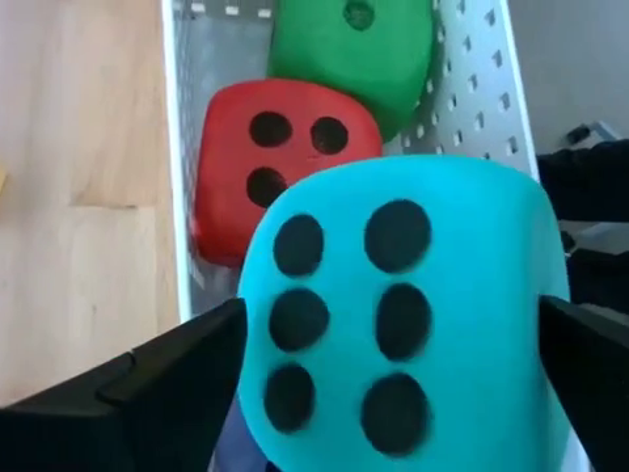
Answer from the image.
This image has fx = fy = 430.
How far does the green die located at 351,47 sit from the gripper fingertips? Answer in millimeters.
I estimate 146mm.
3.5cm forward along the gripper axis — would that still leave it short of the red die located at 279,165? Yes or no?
yes
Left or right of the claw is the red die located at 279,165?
left
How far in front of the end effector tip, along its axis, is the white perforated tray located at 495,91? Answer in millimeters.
106mm forward.
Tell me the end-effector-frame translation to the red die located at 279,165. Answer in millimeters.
Using the gripper's own axes, the move from the fingertips to the red die located at 279,165 is 42mm to the left, 24mm up and 82mm forward.
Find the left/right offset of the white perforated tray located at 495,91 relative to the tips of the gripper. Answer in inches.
Roughly 2.1in to the right for the white perforated tray located at 495,91.
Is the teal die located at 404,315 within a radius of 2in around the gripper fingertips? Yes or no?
yes
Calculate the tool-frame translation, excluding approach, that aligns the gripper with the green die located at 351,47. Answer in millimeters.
In the gripper's frame, pointing the fingers straight at the green die located at 351,47 calls for a shift of 12mm to the left and 73mm up.
